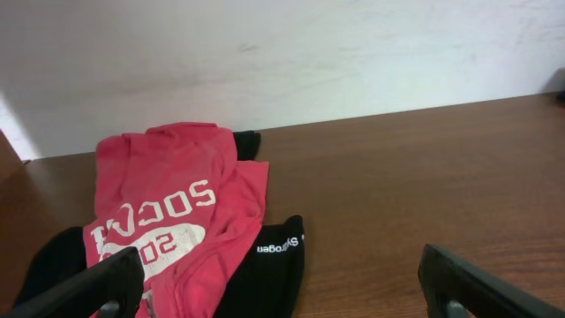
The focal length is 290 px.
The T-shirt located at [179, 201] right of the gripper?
No
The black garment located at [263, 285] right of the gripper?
No
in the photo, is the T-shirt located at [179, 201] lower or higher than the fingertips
Higher
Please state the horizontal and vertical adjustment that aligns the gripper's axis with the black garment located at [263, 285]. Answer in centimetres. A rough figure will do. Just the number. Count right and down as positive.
-2, 16
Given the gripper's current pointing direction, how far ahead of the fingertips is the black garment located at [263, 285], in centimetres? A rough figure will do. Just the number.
12
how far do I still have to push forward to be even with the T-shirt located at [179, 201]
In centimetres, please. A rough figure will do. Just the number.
24
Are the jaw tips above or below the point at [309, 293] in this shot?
Above
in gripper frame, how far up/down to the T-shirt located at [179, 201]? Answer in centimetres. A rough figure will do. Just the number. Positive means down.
14
